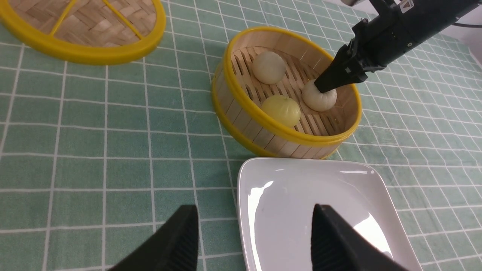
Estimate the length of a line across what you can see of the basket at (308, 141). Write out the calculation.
Actual size: about 20.2 cm
Edge pixels: (226, 49), (339, 144)
Size in pixels = sqrt((339 - 226)^2 + (144 - 49)^2) = 148 px
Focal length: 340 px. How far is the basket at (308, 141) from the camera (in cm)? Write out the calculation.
Depth = focal length * actual size / size in pixels = 340 * 20.2 / 148 = 46.4 cm
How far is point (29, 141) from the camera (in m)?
0.359
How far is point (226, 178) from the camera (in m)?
0.426
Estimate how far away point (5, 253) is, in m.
0.294
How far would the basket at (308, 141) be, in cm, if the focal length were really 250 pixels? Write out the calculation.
Depth = focal length * actual size / size in pixels = 250 * 20.2 / 148 = 34.1 cm
